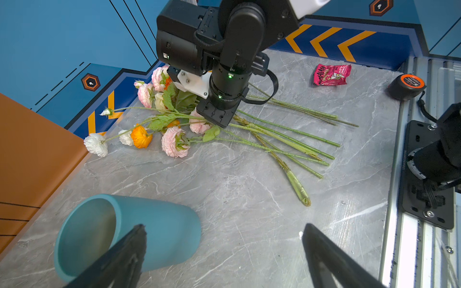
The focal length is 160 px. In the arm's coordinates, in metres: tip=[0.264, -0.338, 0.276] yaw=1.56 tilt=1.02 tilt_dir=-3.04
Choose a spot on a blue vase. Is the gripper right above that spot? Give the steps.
Blue vase: pixel (104, 217)
Spot straight below the gripper: (246, 241)
Offset right in the image ~ -0.159 m
Offset up in the image ~ 0.023 m
Image right, in the arm's axes = (cos(yaw), sin(yaw)) = (cos(1.56), sin(1.56)) = (0.011, 1.000)
Image up, in the arm's axes = (-sin(yaw), cos(yaw)) = (-1.000, 0.011)
Move = offset right * image right + offset up * image up = -0.159 * (0.011, 1.000) + 0.023 * (-1.000, 0.011) = (-0.025, -0.159) m
Goal = tip + move = (0.264, -0.338) + (-0.025, -0.159) = (0.239, -0.497) m
Distance to move = sqrt((-0.025)**2 + (-0.159)**2) = 0.161 m
Lined up (within 0.02 m)? 0.161 >= 0.02, so no
